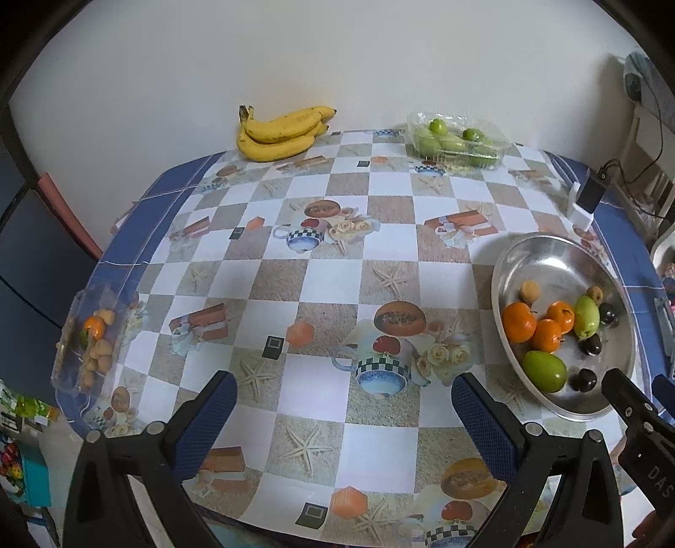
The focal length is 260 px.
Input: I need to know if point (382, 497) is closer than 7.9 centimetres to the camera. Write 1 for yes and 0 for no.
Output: 0
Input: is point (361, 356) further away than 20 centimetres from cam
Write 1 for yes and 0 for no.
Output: 1
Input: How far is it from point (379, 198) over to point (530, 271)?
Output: Approximately 23.5 centimetres
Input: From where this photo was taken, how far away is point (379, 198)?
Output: Approximately 35.9 centimetres
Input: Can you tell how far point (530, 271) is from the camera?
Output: Approximately 26.2 centimetres
